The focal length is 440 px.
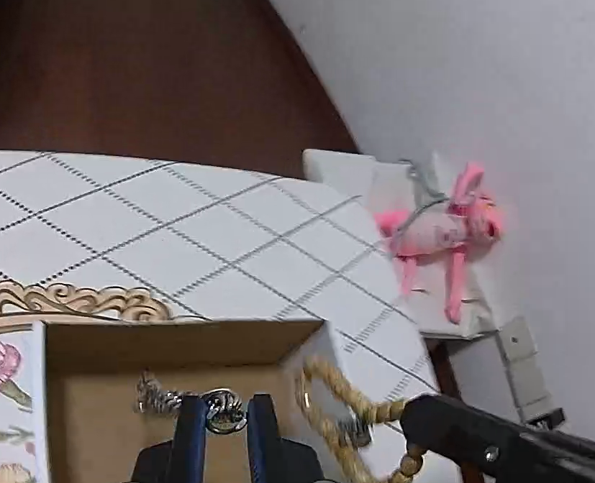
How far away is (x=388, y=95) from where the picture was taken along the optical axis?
1.15 metres

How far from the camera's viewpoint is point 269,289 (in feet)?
1.17

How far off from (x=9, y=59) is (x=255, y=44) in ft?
2.96

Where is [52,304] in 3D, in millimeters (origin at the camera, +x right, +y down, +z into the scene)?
(-163, 40, 262)

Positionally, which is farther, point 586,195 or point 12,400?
point 586,195

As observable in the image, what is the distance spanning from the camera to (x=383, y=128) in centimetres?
116.8

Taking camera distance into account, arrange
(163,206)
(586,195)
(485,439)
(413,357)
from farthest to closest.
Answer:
(586,195) > (413,357) > (163,206) > (485,439)

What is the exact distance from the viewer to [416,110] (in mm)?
1062

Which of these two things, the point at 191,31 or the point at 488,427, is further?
the point at 191,31

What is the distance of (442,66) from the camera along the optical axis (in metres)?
0.98

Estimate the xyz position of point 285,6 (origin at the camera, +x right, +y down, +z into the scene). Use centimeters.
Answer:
(-1.4, -97.3, 164.1)

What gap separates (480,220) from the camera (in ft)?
2.63

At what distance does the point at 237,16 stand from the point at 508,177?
1350 mm

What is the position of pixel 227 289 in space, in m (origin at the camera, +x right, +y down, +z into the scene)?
(-0.054, 0.037, 0.338)

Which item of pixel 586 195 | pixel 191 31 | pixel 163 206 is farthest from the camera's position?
pixel 191 31

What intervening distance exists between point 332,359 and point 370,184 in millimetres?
711

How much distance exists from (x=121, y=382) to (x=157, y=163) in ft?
0.68

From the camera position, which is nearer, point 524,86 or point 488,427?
point 488,427

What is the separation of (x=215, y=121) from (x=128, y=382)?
1.02 meters

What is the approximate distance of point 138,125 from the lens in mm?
1036

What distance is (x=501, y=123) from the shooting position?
843mm

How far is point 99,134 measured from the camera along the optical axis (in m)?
0.96

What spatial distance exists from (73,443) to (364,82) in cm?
123.1
